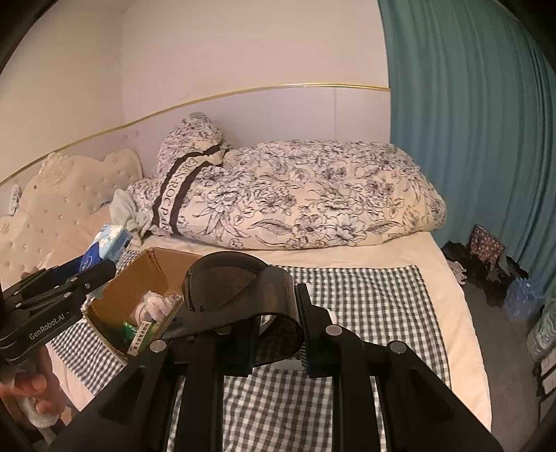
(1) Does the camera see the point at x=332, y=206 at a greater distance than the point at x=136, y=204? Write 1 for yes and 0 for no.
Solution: 0
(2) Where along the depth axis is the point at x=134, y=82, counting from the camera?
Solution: Approximately 1.170 m
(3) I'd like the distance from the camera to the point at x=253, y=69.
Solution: Approximately 1.028 m
